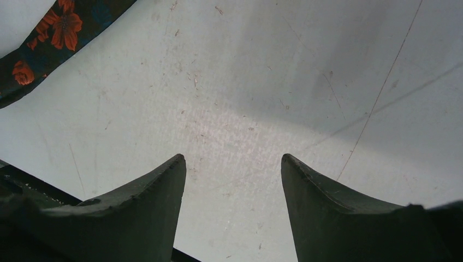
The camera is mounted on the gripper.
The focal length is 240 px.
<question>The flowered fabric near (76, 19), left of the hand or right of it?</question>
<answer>left</answer>
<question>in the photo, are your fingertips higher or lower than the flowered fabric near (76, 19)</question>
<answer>lower</answer>
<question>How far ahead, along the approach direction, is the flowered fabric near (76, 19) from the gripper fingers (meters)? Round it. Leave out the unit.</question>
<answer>0.11</answer>
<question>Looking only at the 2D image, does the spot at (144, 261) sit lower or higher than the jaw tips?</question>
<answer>lower</answer>
